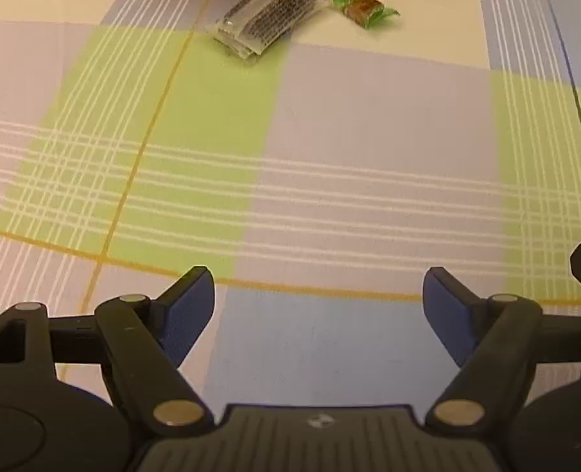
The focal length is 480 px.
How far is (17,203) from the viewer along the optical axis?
0.257 m

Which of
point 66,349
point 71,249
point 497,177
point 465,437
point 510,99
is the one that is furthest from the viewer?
point 510,99

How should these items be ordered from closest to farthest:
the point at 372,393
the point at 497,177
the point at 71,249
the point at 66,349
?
1. the point at 66,349
2. the point at 372,393
3. the point at 71,249
4. the point at 497,177

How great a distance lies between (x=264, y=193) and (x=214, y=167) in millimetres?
33

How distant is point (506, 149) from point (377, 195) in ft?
0.317

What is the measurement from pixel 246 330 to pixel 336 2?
0.796ft

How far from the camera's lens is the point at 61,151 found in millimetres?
273

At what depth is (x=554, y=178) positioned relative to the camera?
27.5cm

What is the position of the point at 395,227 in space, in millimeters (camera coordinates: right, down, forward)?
(58, -4, 261)

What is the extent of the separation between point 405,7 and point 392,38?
0.042 meters

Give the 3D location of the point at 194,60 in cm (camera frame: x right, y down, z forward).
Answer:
(-6.7, -11.7, 30.5)

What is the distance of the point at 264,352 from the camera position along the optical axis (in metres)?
0.232

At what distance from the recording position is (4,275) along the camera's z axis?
24.0cm

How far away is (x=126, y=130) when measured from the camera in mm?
281

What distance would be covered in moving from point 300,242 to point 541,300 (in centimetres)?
14.1

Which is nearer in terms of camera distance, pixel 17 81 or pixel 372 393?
pixel 372 393

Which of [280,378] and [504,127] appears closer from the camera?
[280,378]

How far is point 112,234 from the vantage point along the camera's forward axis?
253 millimetres

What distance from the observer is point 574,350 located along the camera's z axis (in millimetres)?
83

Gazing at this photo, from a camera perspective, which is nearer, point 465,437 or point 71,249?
point 465,437

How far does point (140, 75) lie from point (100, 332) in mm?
251

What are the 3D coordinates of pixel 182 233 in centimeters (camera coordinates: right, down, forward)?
(-5.9, -0.1, 25.5)

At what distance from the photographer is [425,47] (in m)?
0.318
